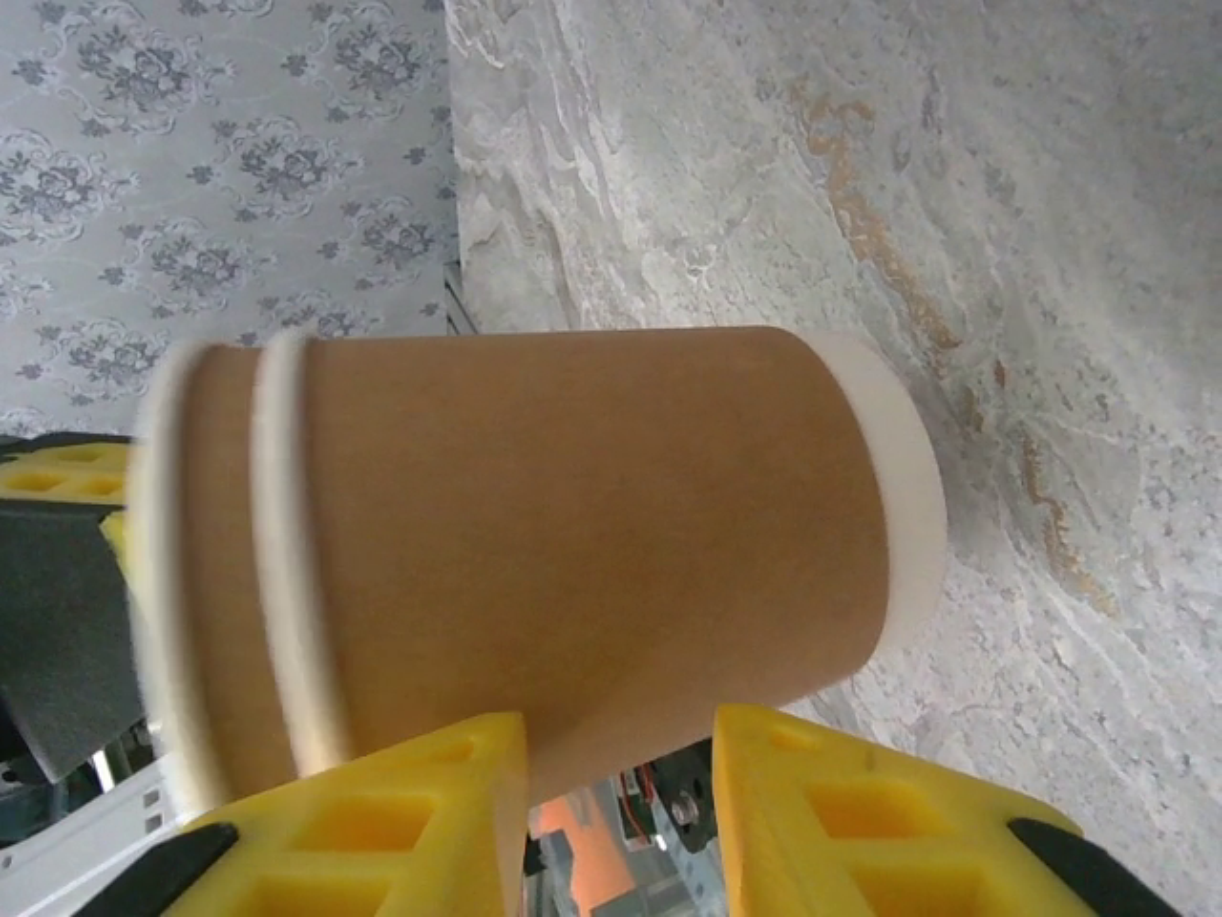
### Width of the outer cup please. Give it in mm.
Roughly 67 millimeters

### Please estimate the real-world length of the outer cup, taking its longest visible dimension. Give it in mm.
Roughly 111 millimeters

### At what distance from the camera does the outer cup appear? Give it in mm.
Roughly 94 millimeters

